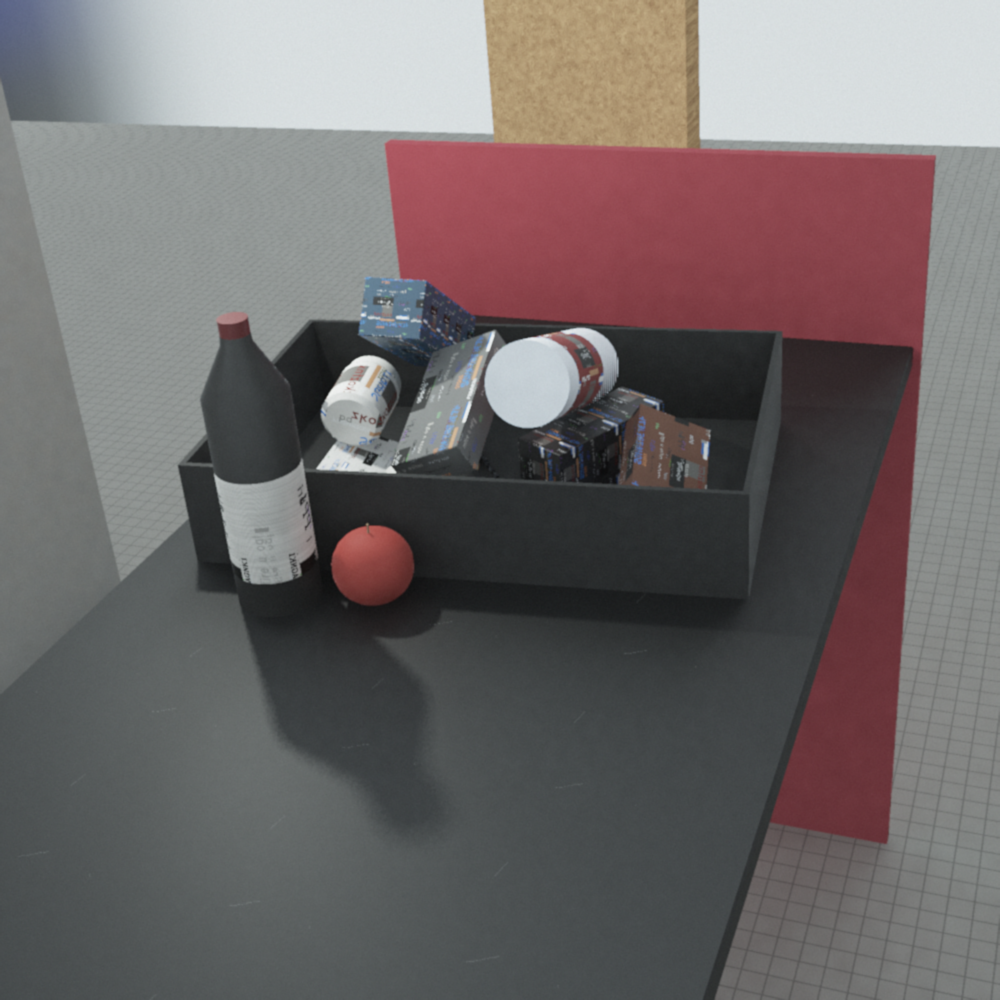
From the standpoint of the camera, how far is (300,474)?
1.459 meters

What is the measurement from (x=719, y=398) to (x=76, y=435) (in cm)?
167.9

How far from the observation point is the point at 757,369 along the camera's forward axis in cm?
176.5

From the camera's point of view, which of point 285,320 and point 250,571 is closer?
point 250,571

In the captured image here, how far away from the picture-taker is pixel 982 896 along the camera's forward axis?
7.445ft

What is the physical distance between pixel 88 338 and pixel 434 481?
3.374m

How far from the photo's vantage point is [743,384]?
1779 mm

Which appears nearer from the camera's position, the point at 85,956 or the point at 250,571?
the point at 85,956

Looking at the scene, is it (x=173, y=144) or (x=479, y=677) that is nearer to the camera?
(x=479, y=677)

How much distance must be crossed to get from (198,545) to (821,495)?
690mm

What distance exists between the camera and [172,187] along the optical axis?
5973 mm

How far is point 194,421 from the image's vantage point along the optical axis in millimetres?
3999

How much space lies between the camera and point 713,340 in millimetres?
1761

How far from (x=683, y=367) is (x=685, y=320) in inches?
11.44

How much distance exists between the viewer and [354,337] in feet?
6.161

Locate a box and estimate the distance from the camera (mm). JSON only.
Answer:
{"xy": [412, 318], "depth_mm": 1610}

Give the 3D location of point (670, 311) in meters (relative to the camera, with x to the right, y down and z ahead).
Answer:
(0.240, -0.265, 2.062)

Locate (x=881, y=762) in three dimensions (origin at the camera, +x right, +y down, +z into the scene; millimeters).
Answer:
(601, 413, 2309)
